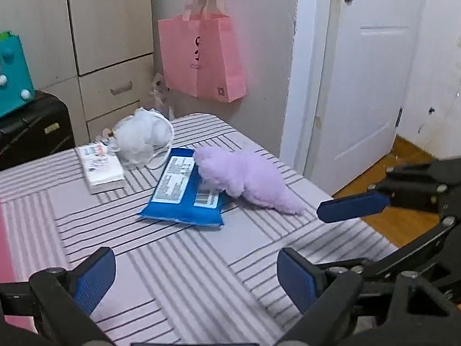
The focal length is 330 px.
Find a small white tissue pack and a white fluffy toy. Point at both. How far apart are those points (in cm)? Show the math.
Small white tissue pack: at (100, 168), depth ≈ 37.5 cm
White fluffy toy: at (143, 134), depth ≈ 39.1 cm
Offset across the image ≈ 6.2 cm
Depth offset = 39.1 - 37.5 = 1.6 cm
Distance = sqrt(offset across the image^2 + depth offset^2) = sqrt(6.2^2 + 1.6^2) = 6.4 cm
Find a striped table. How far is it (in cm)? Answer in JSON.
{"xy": [172, 284], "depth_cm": 27.3}
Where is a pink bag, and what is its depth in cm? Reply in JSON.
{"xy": [203, 54], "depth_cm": 97.9}
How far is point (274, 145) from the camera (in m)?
1.00
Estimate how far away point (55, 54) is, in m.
1.01
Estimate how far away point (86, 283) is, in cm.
11.6
